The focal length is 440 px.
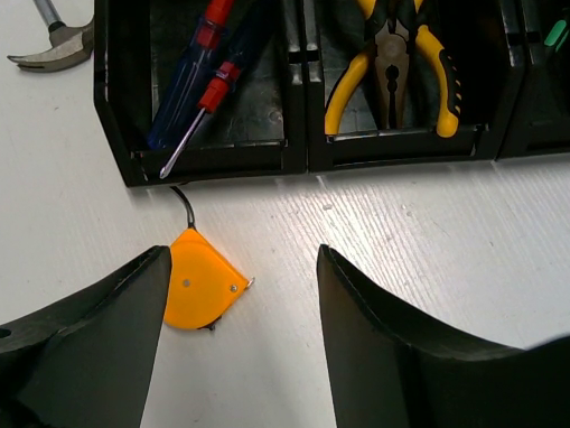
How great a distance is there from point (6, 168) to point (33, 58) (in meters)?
0.086

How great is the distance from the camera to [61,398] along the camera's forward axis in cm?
7.0

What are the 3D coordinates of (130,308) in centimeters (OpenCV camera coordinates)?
(-3.8, 2.3, 10.6)

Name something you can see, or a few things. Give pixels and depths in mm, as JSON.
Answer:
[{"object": "red-and-blue screwdrivers", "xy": [199, 62], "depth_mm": 287}, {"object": "tape measure", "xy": [199, 281], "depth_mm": 284}, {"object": "pliers", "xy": [394, 40], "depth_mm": 285}]

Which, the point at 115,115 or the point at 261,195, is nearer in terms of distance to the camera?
the point at 115,115

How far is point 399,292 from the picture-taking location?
299mm

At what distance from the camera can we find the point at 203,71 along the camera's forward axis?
290 mm

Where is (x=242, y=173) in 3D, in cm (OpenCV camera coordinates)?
(-2.9, -2.7, 29.2)

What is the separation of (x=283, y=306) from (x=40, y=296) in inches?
6.78

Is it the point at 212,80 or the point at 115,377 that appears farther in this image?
the point at 212,80

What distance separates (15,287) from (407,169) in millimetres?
292

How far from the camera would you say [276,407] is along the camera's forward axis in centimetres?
28.6

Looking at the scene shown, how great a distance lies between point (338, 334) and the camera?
0.114 m

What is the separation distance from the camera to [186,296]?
0.283 meters

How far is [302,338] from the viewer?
29.4cm

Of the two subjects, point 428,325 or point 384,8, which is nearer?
point 428,325

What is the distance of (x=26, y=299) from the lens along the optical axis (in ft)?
0.985

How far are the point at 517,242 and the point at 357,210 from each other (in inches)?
4.32
